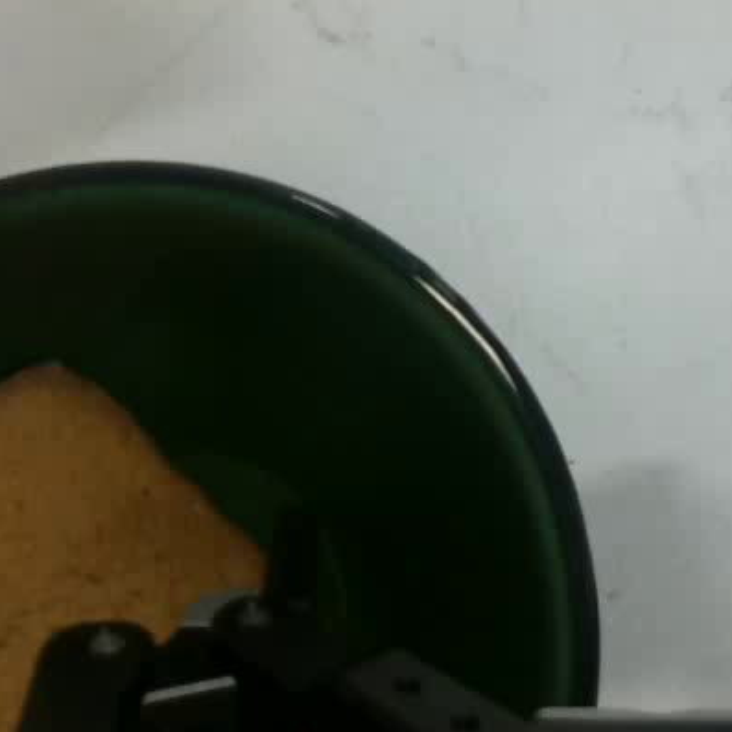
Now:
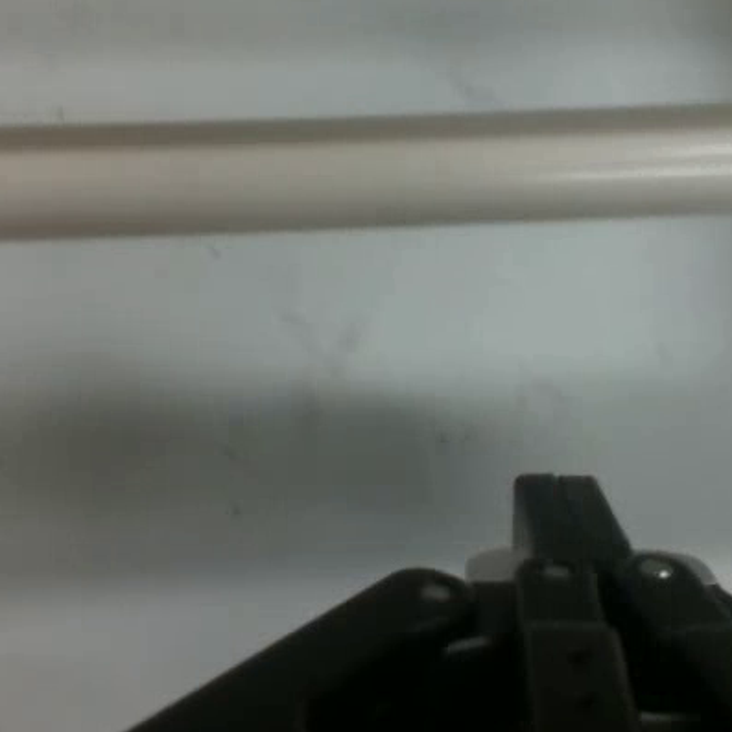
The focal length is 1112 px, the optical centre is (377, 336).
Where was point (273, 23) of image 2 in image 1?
out of view
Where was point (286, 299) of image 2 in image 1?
out of view
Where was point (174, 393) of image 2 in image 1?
out of view
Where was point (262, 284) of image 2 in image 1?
out of view
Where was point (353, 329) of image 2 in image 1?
out of view
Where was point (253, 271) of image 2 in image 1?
out of view
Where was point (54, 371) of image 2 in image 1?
out of view
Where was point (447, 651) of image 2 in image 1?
moved
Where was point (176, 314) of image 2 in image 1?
out of view
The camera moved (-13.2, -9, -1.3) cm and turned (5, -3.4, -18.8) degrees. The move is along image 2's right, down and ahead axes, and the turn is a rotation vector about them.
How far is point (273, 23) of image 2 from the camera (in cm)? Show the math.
Same point in image 1: out of view, so can't triangulate
Depth by eye ~ 33.7 cm
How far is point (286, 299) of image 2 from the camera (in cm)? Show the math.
Same point in image 1: out of view, so can't triangulate
Depth by eye ~ 30.4 cm
